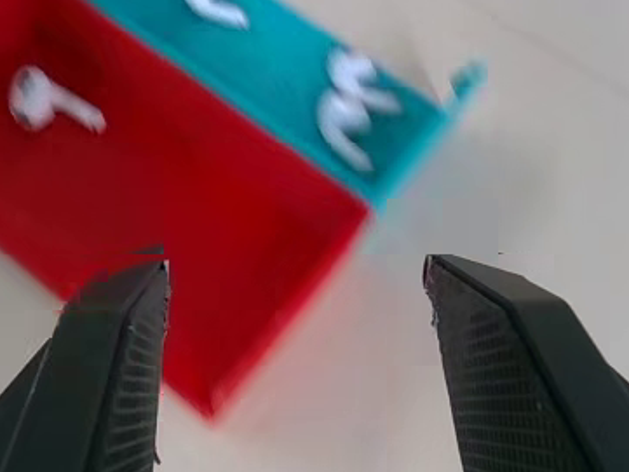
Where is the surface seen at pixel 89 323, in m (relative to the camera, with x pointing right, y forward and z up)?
(-0.024, 0.074, -0.009)

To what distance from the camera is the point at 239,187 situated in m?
0.244

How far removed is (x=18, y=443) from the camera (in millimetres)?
62

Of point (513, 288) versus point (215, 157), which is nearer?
point (513, 288)

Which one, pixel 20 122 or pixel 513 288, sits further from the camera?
pixel 20 122

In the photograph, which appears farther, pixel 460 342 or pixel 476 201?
pixel 476 201

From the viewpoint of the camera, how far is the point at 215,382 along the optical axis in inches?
7.81

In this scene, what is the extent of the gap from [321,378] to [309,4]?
17.3 centimetres

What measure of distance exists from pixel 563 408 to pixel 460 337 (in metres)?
0.028

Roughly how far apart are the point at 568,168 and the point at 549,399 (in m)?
0.230

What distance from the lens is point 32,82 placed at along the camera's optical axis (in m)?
0.229

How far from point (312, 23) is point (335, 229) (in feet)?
0.346

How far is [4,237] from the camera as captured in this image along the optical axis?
0.719 ft

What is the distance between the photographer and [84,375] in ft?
0.220

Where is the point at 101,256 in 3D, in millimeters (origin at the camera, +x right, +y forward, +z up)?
(-69, 221, -7)

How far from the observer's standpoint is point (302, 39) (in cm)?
28.4

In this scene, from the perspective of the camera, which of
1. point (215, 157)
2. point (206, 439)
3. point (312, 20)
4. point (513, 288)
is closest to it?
point (513, 288)

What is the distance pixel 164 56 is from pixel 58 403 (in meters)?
0.180

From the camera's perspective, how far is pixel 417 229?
0.828 ft

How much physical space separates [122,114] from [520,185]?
153 millimetres

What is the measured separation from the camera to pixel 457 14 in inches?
12.43

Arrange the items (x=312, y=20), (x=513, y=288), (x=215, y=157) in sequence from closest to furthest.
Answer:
1. (x=513, y=288)
2. (x=215, y=157)
3. (x=312, y=20)

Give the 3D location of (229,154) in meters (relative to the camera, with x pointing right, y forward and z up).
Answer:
(-0.030, 0.239, 0.029)
